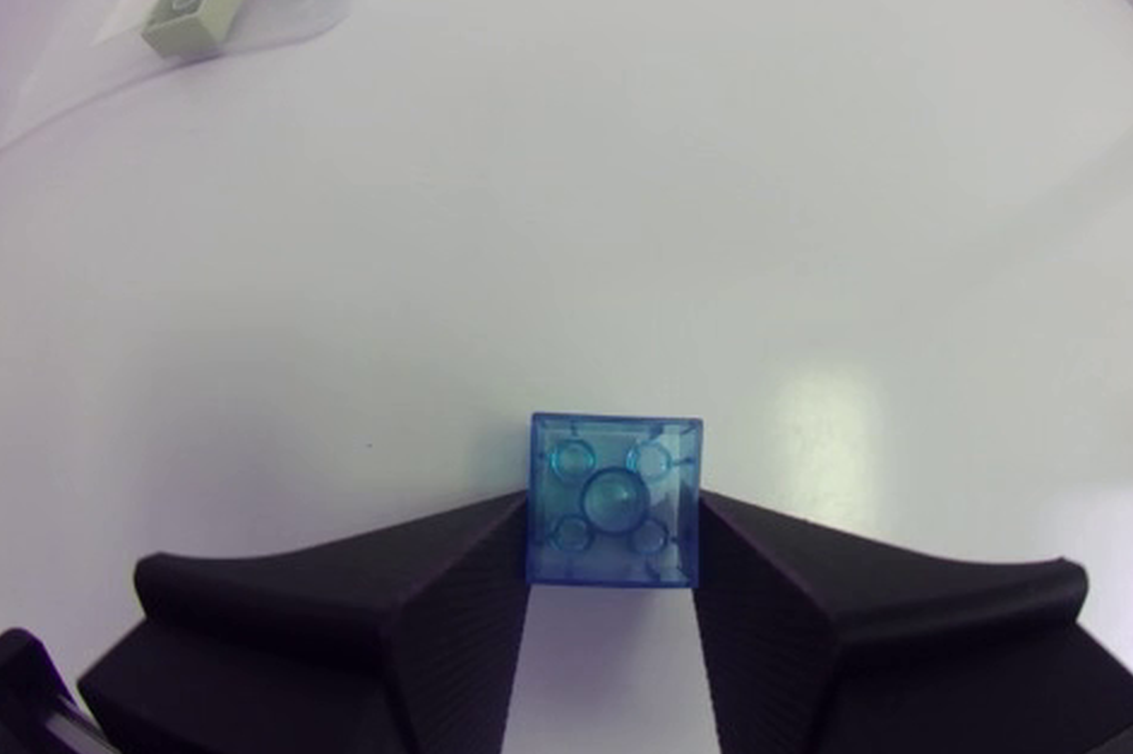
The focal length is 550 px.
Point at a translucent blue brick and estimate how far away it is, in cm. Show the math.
Pixel: (610, 462)
Edge pixels: (611, 584), (617, 418)
Apparent span = √((617 - 611)² + (584 - 418)²) = 166 px
True span ≈ 3.1 cm
Depth = focal length × true span / apparent span = 550 × 3.1 / 166 = 10.3 cm
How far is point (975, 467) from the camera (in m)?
0.132
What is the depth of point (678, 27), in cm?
15.6
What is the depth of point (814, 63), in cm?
16.0
